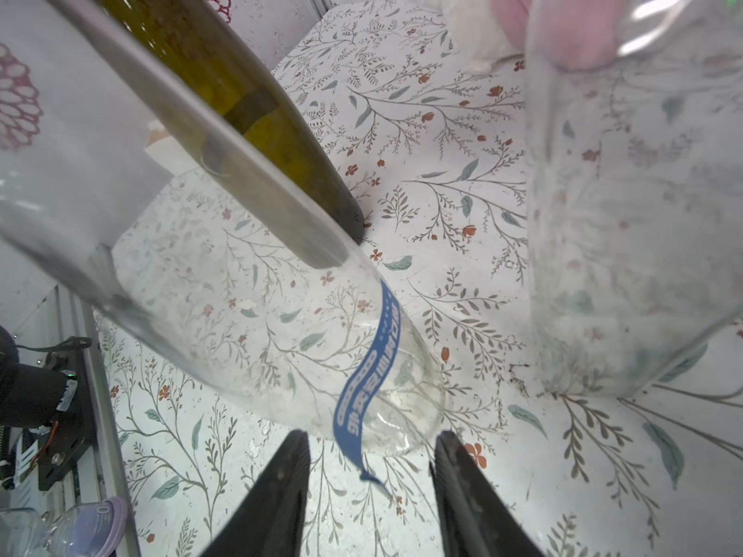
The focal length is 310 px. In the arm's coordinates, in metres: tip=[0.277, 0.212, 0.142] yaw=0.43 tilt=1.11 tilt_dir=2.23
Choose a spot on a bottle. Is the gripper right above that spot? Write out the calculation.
Bottle: pixel (184, 33)
Going straight down, the gripper lands at: (458, 476)
Offset right in the picture ≈ -0.094 m
Offset up in the picture ≈ 0.204 m
Picture right, in the arm's axes = (cos(yaw), sin(yaw)) = (cos(0.43), sin(0.43)) = (0.909, 0.417)
Picture up, in the arm's axes = (-sin(yaw), cos(yaw)) = (-0.417, 0.909)
Move = offset right × picture right + offset up × picture up = -0.094 × (0.909, 0.417) + 0.204 × (-0.417, 0.909) = (-0.171, 0.146) m
Goal = tip + move = (0.277, 0.212) + (-0.171, 0.146) = (0.106, 0.358) m
Length of the move = √((-0.171)² + 0.146²) = 0.225 m
Lined up (within 0.02 m)? 0.225 ≥ 0.02, so no
